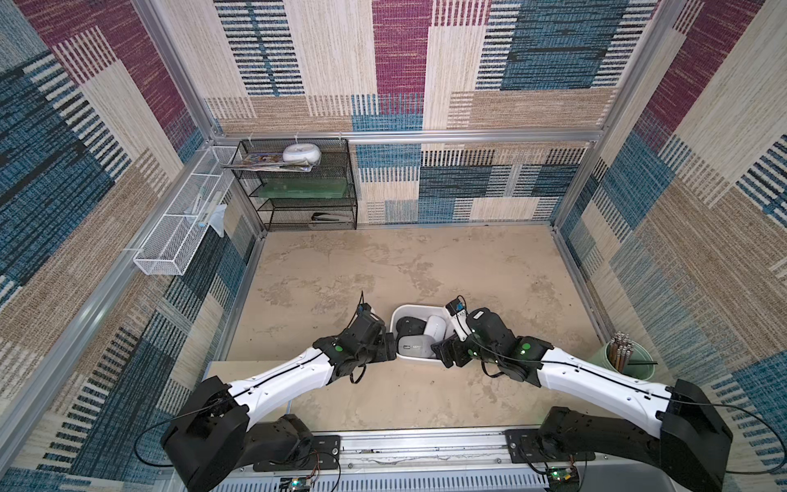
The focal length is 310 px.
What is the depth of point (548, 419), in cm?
69.3
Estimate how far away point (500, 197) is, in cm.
117.9
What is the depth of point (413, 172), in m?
1.096
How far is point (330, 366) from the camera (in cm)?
57.2
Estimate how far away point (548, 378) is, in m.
0.549
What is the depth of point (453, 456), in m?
0.745
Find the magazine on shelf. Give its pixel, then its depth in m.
(268, 161), 0.935 m
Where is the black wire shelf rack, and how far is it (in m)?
(290, 185), 0.998 m
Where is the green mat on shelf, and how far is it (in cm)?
(283, 188), 99.8 cm
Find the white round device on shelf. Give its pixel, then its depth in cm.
(309, 154), 89.9 cm
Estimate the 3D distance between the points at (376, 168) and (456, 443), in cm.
85.0
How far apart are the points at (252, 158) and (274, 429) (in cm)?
74.7
